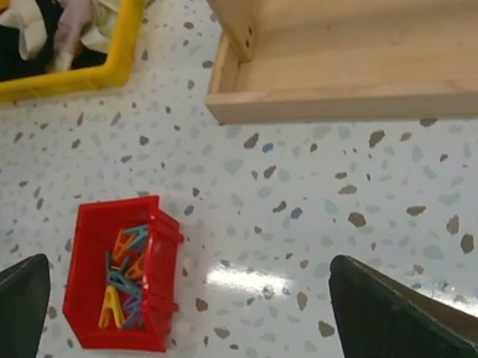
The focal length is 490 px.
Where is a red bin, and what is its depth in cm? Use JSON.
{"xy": [102, 219], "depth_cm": 63.9}
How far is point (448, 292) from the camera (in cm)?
48.8
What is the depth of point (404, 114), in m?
0.56
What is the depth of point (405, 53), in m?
0.59
